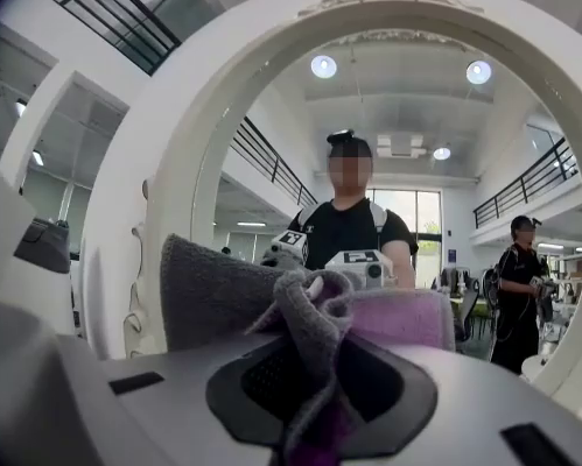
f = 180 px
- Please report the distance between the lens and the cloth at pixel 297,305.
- Roughly 3.1 in
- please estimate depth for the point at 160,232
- Roughly 6.5 in
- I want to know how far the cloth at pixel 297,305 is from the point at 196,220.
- Roughly 6.9 in
